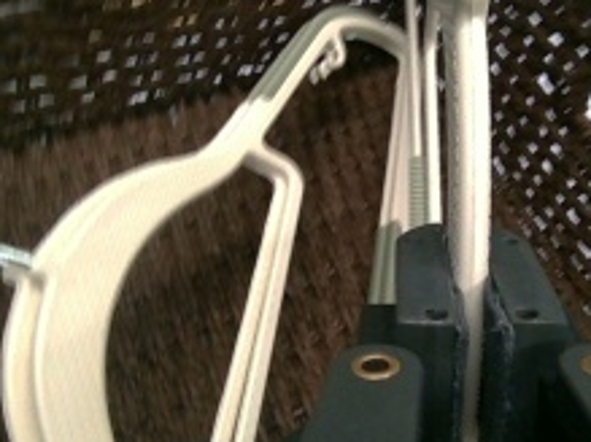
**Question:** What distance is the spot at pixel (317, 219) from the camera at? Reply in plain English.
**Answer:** The depth is 27.9 cm.

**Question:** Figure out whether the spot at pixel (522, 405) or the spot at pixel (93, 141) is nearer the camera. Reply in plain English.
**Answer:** That would be the spot at pixel (522, 405).

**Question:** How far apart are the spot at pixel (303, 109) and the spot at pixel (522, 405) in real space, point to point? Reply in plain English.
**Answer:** Just about 26.2 cm.

